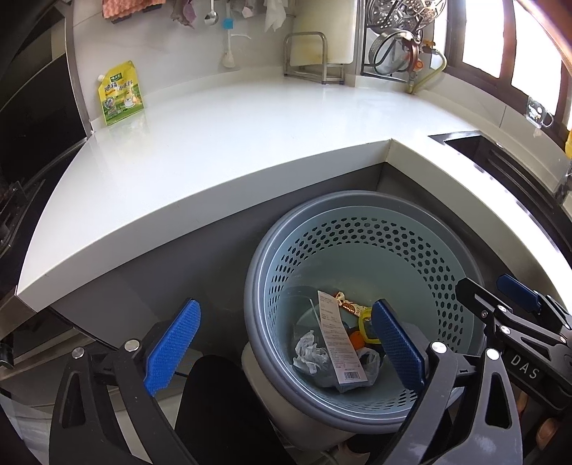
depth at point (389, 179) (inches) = 11.3
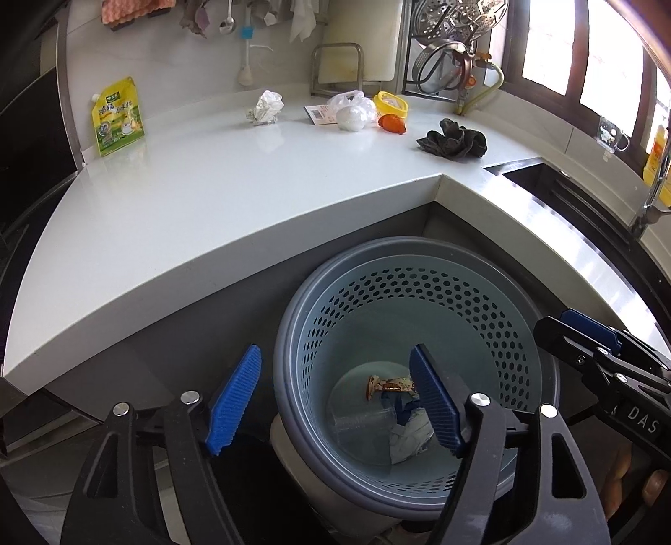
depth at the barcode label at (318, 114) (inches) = 14.4
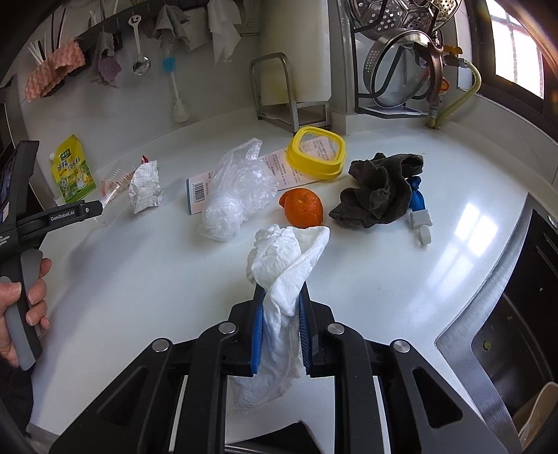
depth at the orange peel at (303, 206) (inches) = 7.0
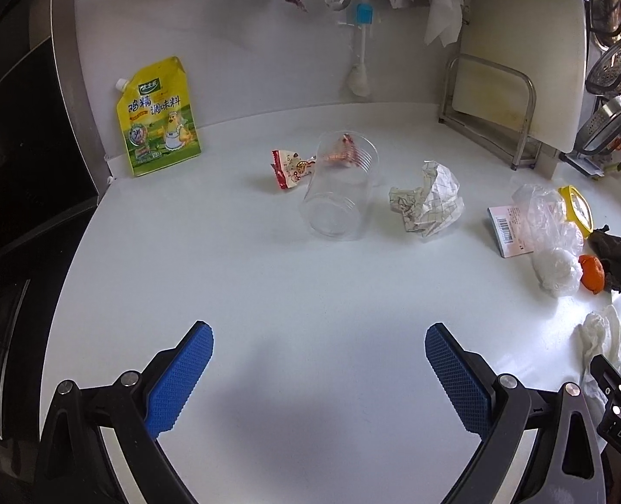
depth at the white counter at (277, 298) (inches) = 7.6
